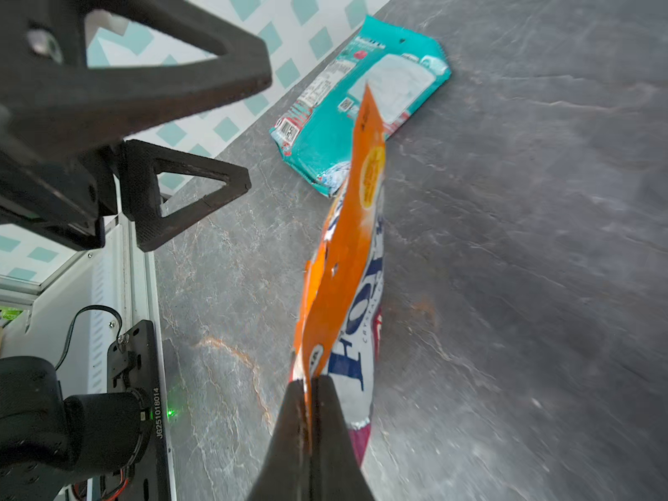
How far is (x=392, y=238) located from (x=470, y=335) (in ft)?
0.280

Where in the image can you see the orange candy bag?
[348,242]

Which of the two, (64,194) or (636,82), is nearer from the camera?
(64,194)

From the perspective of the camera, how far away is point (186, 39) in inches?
3.55

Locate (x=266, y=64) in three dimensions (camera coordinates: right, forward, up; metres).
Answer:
(-0.025, 0.098, 0.063)

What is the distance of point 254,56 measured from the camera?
0.096 meters

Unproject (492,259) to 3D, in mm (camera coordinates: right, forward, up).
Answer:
(109, 206, -5)

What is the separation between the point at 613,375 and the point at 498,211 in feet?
0.345

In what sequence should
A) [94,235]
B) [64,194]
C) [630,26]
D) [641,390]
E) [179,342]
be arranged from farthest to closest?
[179,342] > [630,26] > [641,390] > [94,235] > [64,194]

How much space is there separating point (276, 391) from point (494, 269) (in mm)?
187

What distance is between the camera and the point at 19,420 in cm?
16.8

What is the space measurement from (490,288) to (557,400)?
0.065 metres

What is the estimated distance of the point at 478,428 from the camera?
0.179m

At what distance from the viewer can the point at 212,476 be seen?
0.229m

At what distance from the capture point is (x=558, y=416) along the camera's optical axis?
169 mm

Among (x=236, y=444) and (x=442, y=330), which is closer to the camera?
(x=442, y=330)

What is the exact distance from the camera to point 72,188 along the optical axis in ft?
0.286

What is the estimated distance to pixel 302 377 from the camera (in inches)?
3.26
